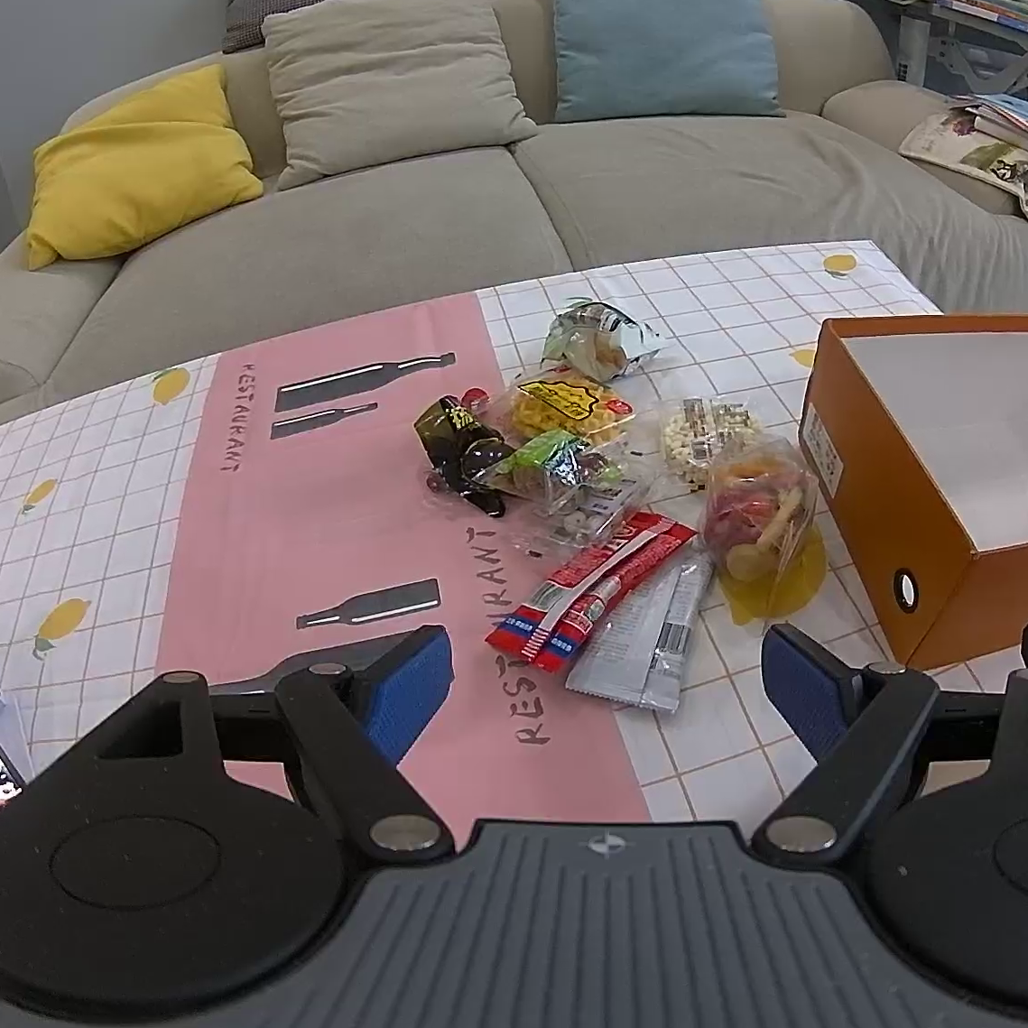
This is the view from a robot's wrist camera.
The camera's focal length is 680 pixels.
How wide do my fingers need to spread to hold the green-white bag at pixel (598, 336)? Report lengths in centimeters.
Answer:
About 8.3 centimeters across.
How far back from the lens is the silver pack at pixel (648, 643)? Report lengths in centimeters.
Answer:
It's 38.6 centimeters away.
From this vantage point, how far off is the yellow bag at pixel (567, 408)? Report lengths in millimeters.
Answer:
The yellow bag at pixel (567, 408) sits about 504 millimeters away.
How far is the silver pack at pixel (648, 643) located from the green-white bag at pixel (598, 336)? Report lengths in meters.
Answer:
Around 0.258 meters.
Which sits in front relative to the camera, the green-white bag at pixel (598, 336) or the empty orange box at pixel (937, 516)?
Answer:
Going with the empty orange box.
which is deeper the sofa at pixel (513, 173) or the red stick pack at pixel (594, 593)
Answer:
The sofa, I'd say.
